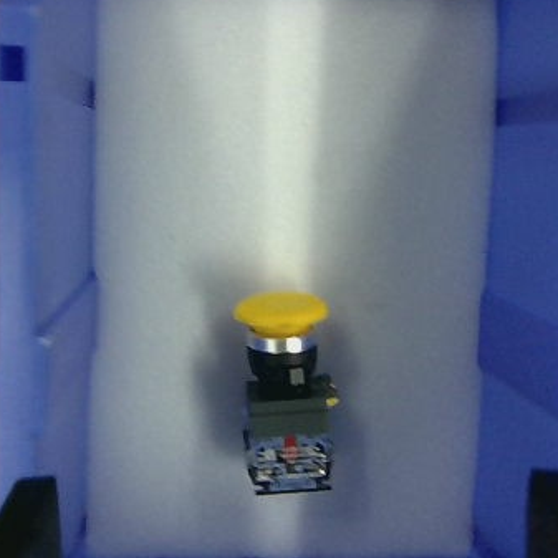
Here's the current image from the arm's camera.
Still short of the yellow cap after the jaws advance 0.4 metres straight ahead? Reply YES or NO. NO.
